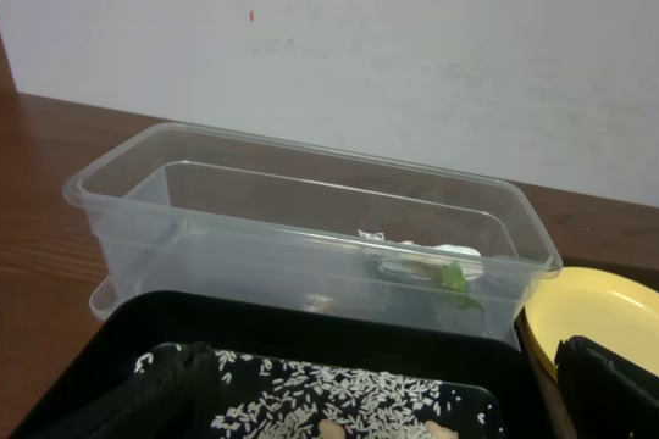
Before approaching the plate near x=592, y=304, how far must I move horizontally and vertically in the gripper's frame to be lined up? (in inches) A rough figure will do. Move the gripper 8 inches to the right and 7 inches down.
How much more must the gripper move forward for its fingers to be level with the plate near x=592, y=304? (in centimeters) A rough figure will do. The plate near x=592, y=304: 24 centimeters.
